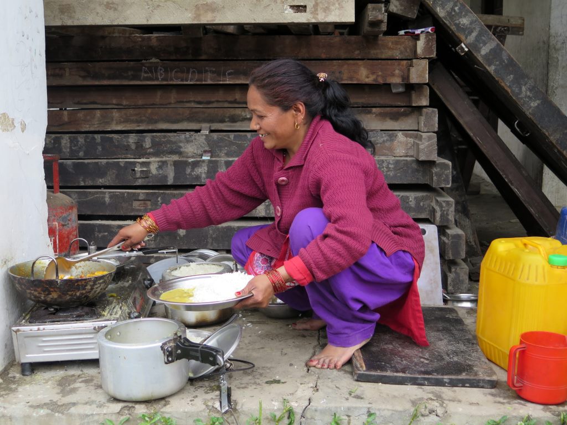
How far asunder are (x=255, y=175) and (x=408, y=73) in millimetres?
1663

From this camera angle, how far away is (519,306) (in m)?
2.59

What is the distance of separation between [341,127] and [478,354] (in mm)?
1242

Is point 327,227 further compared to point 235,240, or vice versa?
point 235,240

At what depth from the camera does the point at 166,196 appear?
432cm

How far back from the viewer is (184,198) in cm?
315

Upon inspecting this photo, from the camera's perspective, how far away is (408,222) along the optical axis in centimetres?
287

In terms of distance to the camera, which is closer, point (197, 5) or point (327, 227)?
point (327, 227)

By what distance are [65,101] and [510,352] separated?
3491 millimetres

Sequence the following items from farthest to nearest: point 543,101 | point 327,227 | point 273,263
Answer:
point 543,101
point 273,263
point 327,227

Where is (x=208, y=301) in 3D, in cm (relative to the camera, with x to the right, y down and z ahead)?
(-30, 36, 243)

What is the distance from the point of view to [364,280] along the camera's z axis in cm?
266

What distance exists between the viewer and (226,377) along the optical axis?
2668 mm

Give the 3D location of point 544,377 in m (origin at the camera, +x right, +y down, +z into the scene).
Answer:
(1.03, 0.65, 2.36)

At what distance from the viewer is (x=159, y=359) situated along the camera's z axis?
7.71ft

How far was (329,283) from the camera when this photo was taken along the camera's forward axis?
2.64 meters

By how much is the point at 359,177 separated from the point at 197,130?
2.20 m

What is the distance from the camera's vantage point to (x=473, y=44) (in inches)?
156

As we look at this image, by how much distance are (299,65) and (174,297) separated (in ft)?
3.89

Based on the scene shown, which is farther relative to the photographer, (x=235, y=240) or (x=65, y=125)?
(x=65, y=125)

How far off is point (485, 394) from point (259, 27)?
106 inches

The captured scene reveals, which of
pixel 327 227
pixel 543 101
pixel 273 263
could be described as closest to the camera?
pixel 327 227

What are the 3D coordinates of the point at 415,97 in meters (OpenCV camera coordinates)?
(0.95, -0.82, 4.27)
